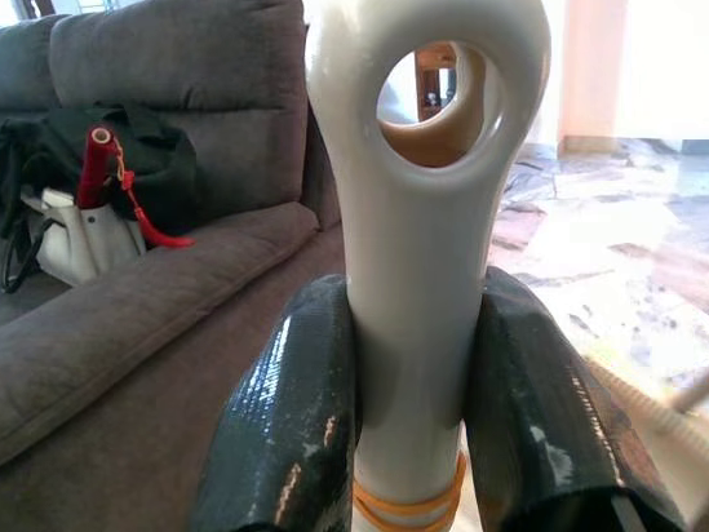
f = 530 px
the surface at (x=182, y=255) compared to the surface at (x=417, y=44), nearer	the surface at (x=417, y=44)
the surface at (x=411, y=515) compared to the broom handle at pixel (x=417, y=278), nearer	the broom handle at pixel (x=417, y=278)
the surface at (x=537, y=22) compared to the surface at (x=323, y=196), nearer	the surface at (x=537, y=22)
the surface at (x=611, y=319) compared to the surface at (x=407, y=451), nearer	the surface at (x=407, y=451)
estimated 3D distance, the surface at (x=407, y=451) to the surface at (x=537, y=22)	69mm
